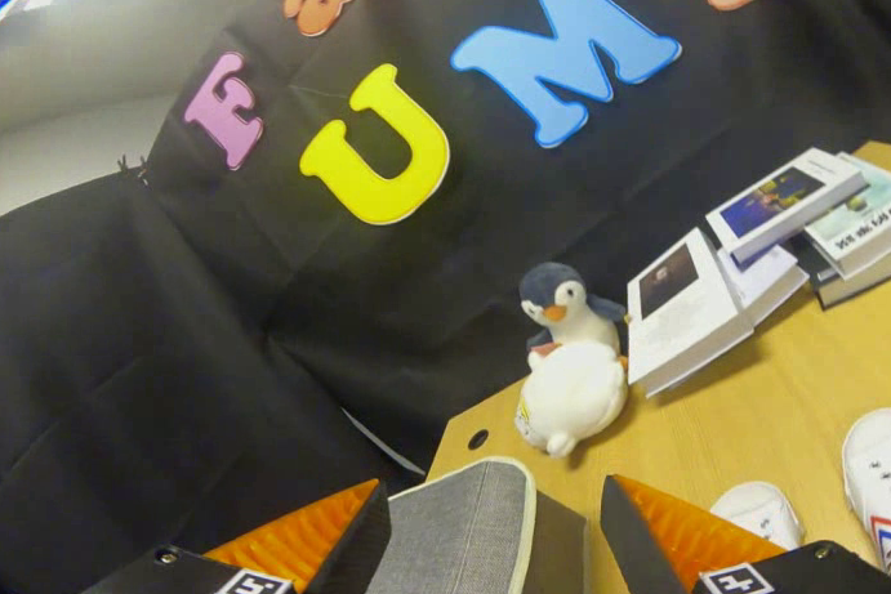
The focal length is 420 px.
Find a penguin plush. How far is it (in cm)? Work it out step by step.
Position in the image: (578, 318)
Endpoints: (529, 316), (620, 304)
Apparent size = sqrt((620 - 529)^2 + (316 - 304)^2) = 92 px
Physical size: about 14.1 cm
Distance = focal length * physical size / apparent size = 420 * 14.1 / 92 = 64.4 cm
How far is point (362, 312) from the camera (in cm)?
99.4
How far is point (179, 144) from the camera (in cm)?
88.6
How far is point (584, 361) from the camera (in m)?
0.55
